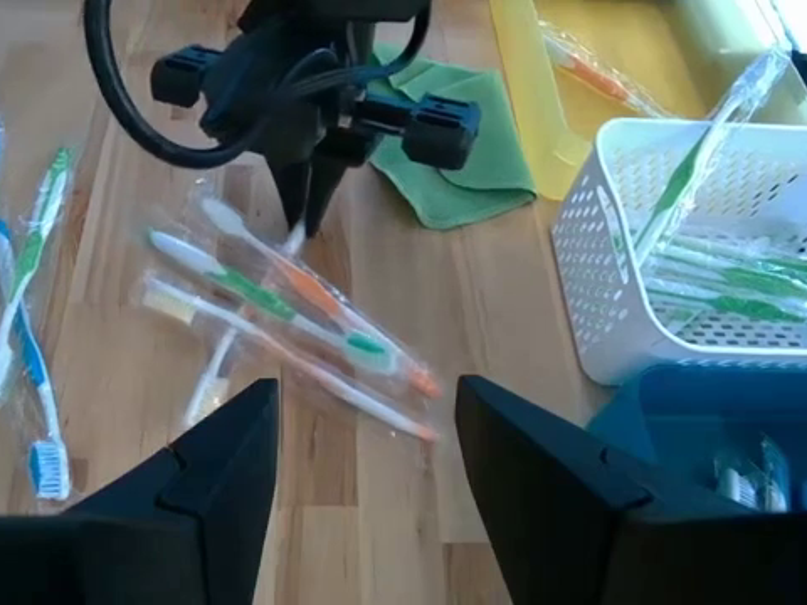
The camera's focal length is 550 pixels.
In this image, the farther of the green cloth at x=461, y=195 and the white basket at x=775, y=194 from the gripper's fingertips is the white basket.
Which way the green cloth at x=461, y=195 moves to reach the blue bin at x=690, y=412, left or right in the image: right.
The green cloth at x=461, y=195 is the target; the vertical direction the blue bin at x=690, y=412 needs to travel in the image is up.
